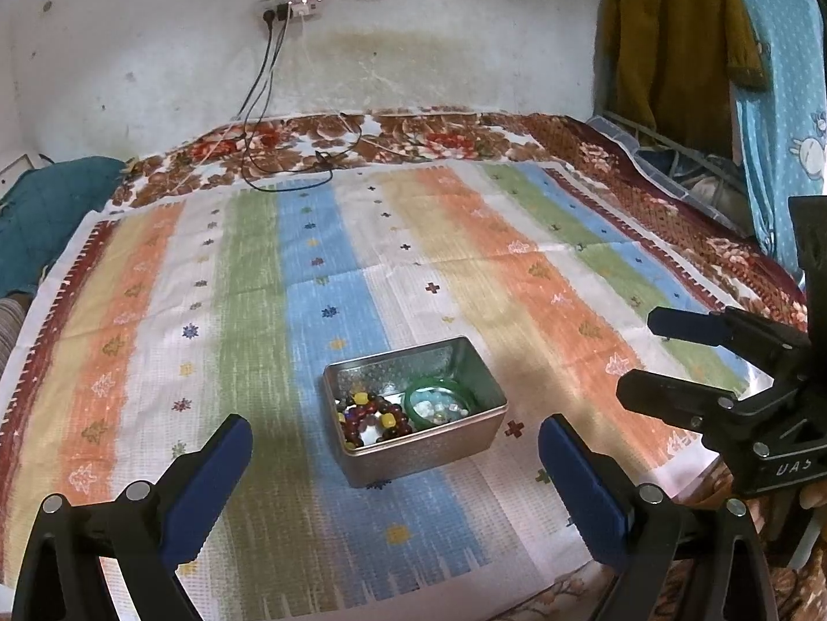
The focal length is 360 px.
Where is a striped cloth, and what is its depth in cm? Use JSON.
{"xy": [249, 308], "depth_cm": 44.5}
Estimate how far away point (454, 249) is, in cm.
55.8
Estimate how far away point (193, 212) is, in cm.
64.3
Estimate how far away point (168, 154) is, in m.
0.82
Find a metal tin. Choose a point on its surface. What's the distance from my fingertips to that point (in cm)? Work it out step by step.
Where the fingertips would meet: pixel (394, 412), depth ≈ 13.1 cm
Metal tin: pixel (449, 445), depth ≈ 28.0 cm
Ahead = object depth - fingertip depth = 28.0 - 13.1 = 14.9 cm
Right of the fingertips ≈ 4.5 cm
Down from the fingertips ≈ 6.9 cm
Total distance = √(ahead² + right² + down²) = √(14.9² + 4.5² + 6.9²) = 17.0 cm
